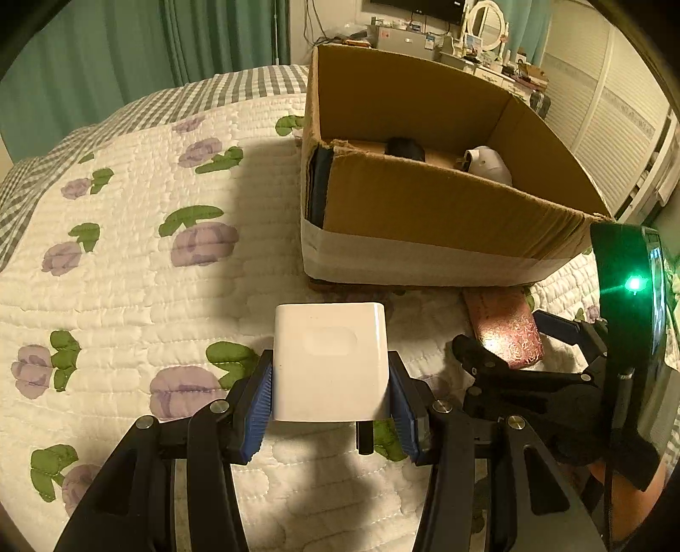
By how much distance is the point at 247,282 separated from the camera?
6.27 inches

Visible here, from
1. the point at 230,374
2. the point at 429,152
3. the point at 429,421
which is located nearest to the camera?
the point at 429,421

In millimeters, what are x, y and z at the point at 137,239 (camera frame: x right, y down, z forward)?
(-149, -40, 161)

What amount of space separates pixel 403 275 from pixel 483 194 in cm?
6.8

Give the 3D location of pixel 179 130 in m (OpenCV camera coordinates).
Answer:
(-0.177, -0.189, 0.229)

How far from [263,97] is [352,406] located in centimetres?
33.5

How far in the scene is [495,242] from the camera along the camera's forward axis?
11.5 cm

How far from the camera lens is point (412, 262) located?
13.3 cm

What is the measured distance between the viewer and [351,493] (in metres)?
0.106

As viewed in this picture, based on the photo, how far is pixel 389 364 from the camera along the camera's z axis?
107 mm

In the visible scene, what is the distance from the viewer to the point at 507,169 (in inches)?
7.96

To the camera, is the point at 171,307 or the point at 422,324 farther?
the point at 422,324

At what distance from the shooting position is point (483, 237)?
11.1cm

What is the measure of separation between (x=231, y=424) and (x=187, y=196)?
0.625 ft

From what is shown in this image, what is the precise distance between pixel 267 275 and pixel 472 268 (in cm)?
12.7

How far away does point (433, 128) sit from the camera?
230 millimetres

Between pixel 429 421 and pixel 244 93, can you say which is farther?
pixel 244 93

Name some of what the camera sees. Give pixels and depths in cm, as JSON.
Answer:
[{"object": "quilt", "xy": [128, 263], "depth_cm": 14.9}, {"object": "box", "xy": [429, 221], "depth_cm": 10.3}, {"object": "white block", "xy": [330, 361], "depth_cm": 10.0}]
